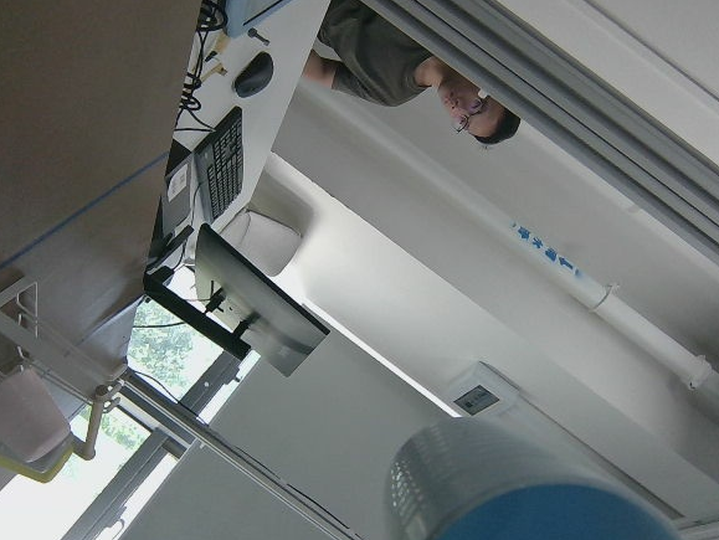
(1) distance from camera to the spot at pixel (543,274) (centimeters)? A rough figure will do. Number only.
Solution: 263
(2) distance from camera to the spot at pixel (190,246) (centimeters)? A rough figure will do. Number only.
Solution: 161
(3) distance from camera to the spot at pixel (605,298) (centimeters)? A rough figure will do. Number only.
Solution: 256
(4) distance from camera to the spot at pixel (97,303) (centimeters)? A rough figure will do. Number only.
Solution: 97
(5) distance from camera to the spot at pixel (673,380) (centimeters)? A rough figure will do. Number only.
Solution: 264
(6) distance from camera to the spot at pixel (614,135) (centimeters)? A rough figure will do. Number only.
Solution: 50
